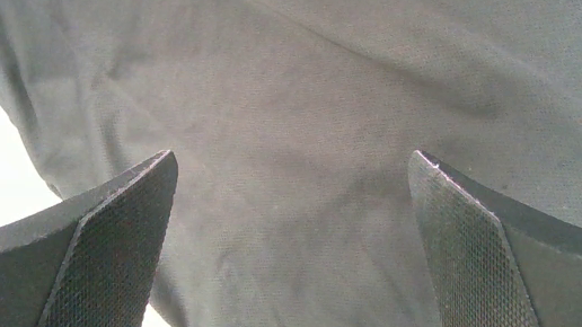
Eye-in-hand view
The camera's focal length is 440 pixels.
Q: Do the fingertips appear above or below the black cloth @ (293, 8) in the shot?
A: below
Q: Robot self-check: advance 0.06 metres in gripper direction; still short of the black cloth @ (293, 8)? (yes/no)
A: yes
